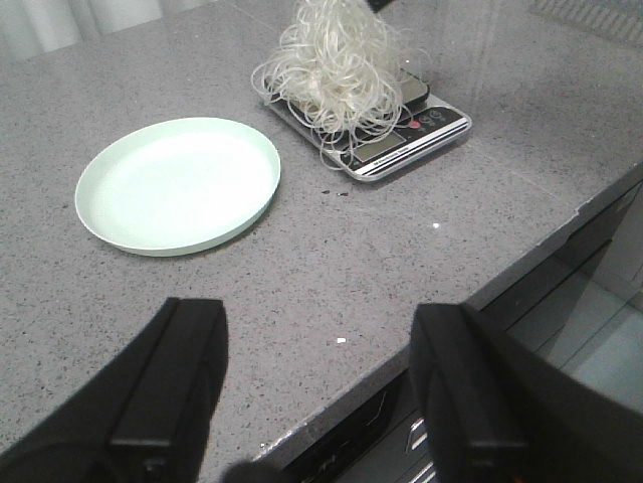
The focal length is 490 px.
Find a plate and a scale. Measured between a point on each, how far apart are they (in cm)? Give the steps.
Plate: at (179, 185), depth ≈ 46.6 cm
Scale: at (432, 125), depth ≈ 49.2 cm
Gap across the image ≈ 25.2 cm
Depth gap = 49.2 - 46.6 = 2.6 cm
Straight-line distance = sqrt(gap across the image^2 + depth gap^2) = sqrt(25.2^2 + 2.6^2) = 25.3 cm
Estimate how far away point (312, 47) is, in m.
0.471
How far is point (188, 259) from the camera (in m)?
0.406
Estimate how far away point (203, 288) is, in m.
0.384
